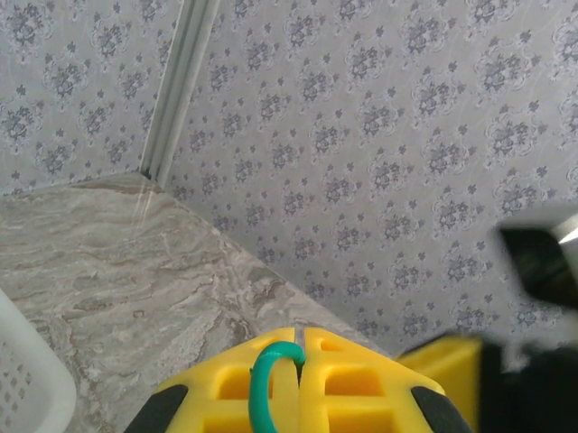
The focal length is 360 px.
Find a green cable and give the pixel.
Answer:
[259,384]

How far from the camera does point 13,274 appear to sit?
0.397 metres

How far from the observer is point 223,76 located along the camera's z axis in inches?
25.05

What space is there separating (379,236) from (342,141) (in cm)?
16.9

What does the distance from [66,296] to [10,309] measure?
16.1 cm

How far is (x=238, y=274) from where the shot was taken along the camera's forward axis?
1.852ft

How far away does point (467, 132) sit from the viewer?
1.630 ft

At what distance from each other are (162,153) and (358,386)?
73.0 centimetres

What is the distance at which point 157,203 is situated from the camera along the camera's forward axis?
2.069ft

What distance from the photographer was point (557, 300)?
149mm

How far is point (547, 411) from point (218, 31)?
0.665 metres

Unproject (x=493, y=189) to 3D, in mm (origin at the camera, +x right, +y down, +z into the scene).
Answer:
(285, -39, 501)

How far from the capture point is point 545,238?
0.473 ft

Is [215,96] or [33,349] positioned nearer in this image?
[33,349]

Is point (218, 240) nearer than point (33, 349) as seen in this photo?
No

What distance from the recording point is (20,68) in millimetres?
441

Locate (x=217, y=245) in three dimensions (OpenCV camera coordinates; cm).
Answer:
(-12.9, 4.9, 60.3)

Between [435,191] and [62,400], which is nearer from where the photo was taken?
[62,400]
